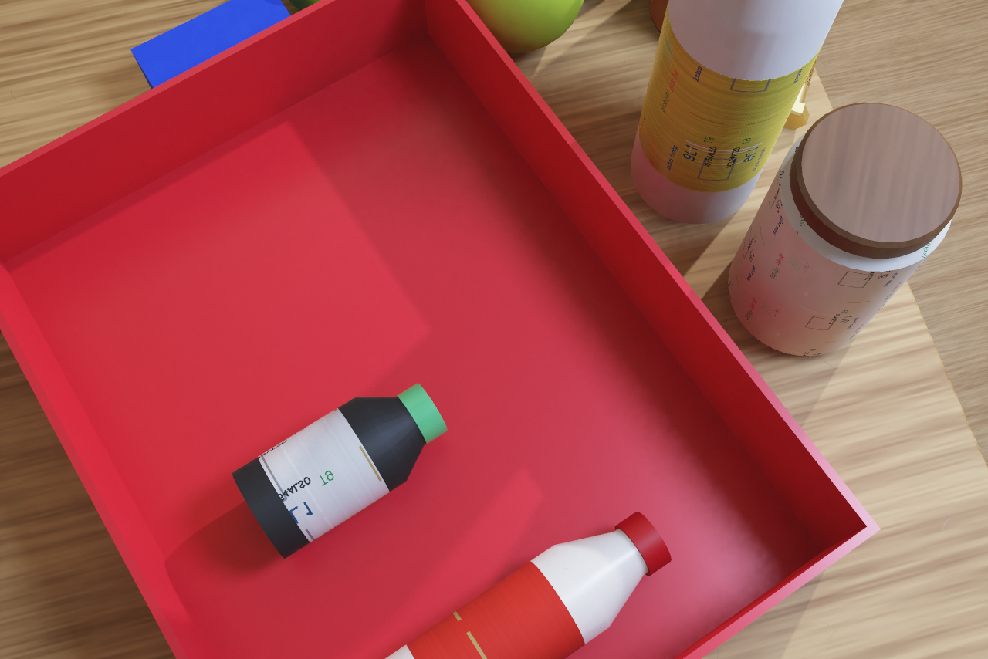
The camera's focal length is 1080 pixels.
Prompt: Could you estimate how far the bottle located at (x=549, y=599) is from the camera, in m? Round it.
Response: 0.51

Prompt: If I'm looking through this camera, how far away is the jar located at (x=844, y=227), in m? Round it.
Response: 0.48

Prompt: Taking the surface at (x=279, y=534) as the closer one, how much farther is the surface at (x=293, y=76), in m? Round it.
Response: 0.11

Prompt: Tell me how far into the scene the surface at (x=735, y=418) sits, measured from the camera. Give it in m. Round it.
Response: 0.58

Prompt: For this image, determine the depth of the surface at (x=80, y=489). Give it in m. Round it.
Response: 0.58

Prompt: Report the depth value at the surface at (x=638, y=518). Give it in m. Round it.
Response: 0.54

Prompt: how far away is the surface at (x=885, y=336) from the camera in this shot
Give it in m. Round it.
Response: 0.62

